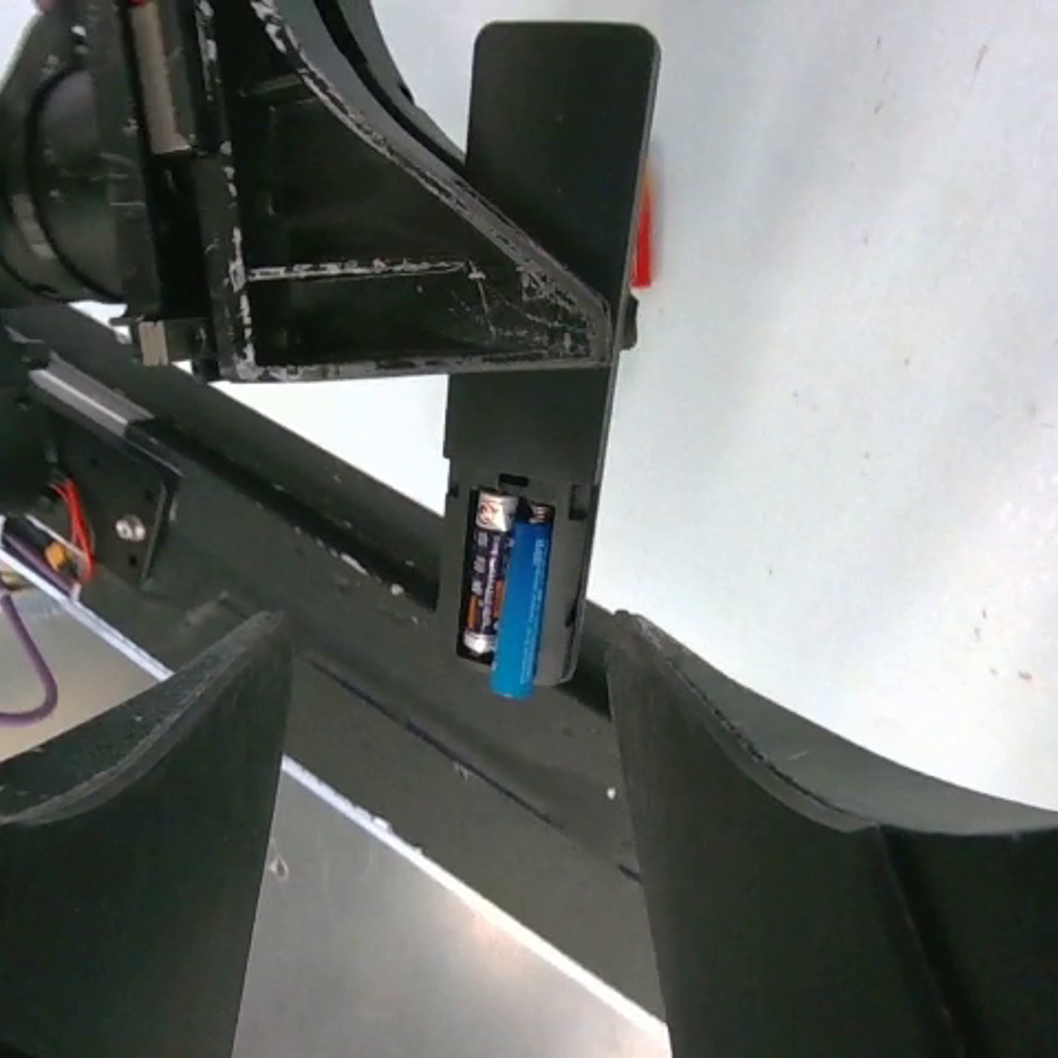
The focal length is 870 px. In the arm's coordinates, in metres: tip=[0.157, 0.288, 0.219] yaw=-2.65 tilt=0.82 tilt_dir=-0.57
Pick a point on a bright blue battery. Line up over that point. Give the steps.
Bright blue battery: at (525, 589)
Spot straight below the gripper: (579, 556)
Error right in the image ≈ -0.013 m
Error up in the image ≈ -0.009 m
Image right, in the arm's axes = (cos(yaw), sin(yaw)) = (cos(-2.65), sin(-2.65)) = (-0.882, -0.472)
Image up, in the arm's axes = (-sin(yaw), cos(yaw)) = (0.472, -0.882)
Move = error right * image right + error up * image up = -0.013 * (-0.882, -0.472) + (-0.009) * (0.472, -0.882) = (0.007, 0.014) m
Goal = tip + move = (0.157, 0.288) + (0.007, 0.014) = (0.164, 0.302) m
Length of the move = sqrt(0.007^2 + 0.014^2) = 0.016 m
Lined up before the move (within 0.02 m)? 0.016 < 0.02, so yes
